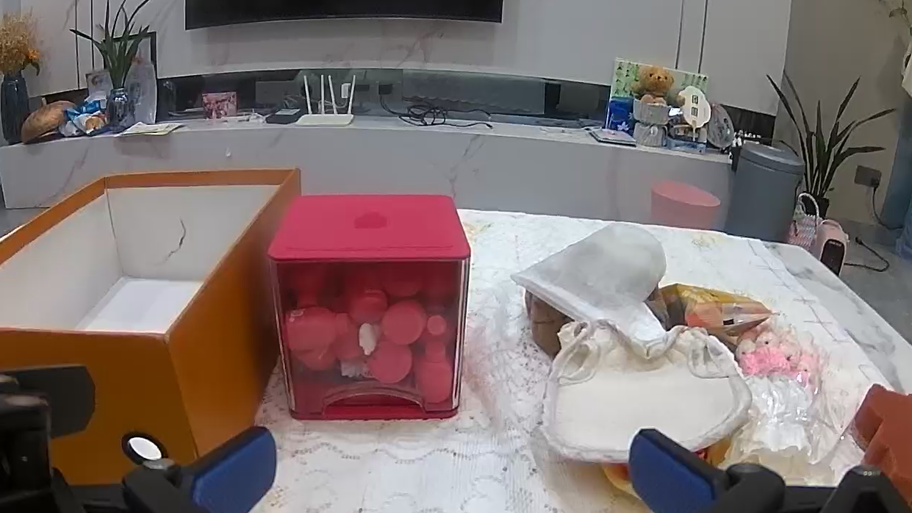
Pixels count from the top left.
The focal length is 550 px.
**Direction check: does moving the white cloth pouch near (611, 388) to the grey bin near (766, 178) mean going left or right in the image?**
Right

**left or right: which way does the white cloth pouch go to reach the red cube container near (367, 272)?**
Left

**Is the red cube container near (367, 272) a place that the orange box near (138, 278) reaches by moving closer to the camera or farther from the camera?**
Closer

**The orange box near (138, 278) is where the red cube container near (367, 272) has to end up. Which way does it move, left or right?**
Left

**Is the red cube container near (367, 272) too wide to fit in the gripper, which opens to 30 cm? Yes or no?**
No

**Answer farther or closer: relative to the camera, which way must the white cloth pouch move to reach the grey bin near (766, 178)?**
Farther

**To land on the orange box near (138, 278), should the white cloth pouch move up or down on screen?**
Up

